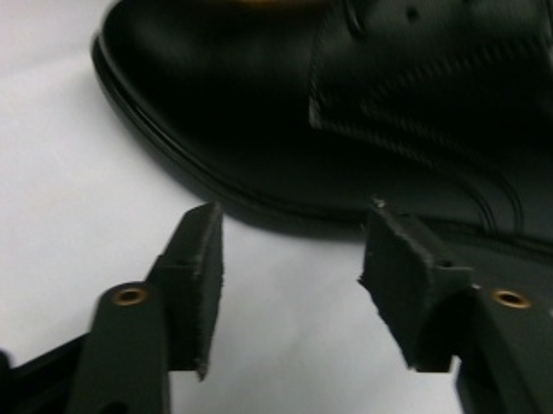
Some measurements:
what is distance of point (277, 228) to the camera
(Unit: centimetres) 18.5
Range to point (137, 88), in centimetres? 18.1
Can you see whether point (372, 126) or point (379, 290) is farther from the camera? point (372, 126)
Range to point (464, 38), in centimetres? 13.1
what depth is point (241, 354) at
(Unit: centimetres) 15.4
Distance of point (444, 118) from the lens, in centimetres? 14.2
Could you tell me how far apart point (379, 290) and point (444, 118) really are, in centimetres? 8.2
